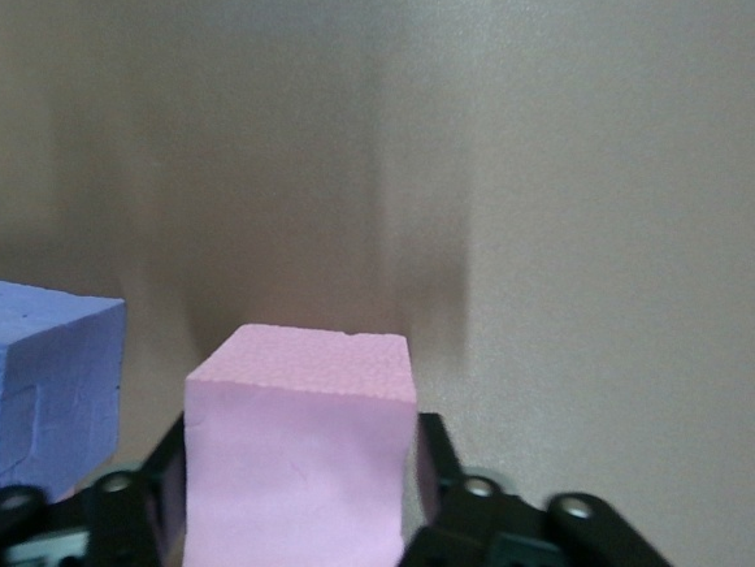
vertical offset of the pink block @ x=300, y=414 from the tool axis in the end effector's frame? 2.8cm up.
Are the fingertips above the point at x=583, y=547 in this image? Yes.
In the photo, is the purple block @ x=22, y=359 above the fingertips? Yes.
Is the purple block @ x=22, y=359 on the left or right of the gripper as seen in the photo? Left.
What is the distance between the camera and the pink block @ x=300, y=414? 12.2cm.
